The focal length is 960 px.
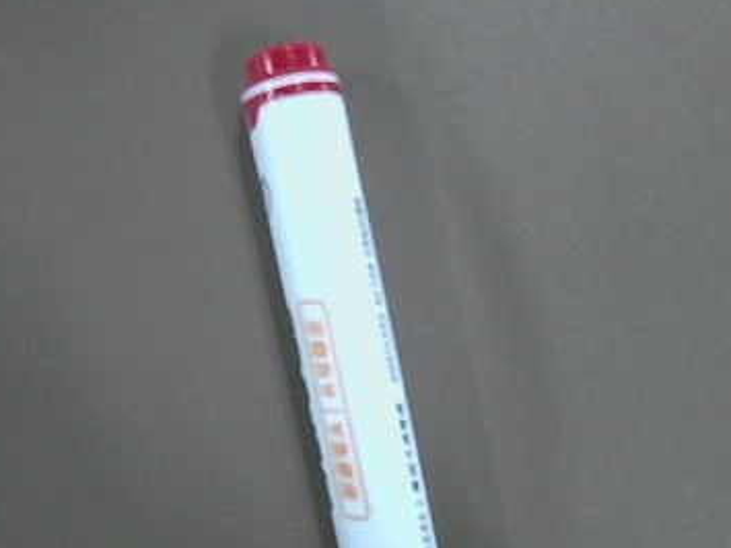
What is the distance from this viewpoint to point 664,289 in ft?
0.547

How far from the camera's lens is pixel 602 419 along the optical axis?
165 mm

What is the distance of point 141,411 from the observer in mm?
162

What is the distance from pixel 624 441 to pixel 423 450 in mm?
35

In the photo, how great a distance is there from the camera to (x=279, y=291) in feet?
0.538

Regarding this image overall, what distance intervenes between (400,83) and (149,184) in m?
0.047

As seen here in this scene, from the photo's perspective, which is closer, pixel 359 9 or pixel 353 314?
pixel 353 314

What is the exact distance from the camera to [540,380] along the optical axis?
164 millimetres

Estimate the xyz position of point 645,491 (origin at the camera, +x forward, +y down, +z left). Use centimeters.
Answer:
(16.4, 3.8, -4.9)

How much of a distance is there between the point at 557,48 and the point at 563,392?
0.060 metres

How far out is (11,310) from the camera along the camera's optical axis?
6.43 inches

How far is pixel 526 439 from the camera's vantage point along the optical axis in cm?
16.4

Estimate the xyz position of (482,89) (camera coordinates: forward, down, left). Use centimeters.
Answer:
(16.8, -3.2, -2.0)

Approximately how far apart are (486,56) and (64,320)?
8.6 centimetres

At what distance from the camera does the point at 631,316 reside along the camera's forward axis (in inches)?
6.54

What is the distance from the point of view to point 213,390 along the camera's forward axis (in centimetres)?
16.3

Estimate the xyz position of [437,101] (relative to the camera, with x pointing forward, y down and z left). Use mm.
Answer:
(167, -30, -12)

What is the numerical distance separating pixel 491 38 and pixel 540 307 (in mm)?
48

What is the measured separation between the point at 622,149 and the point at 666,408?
46 millimetres
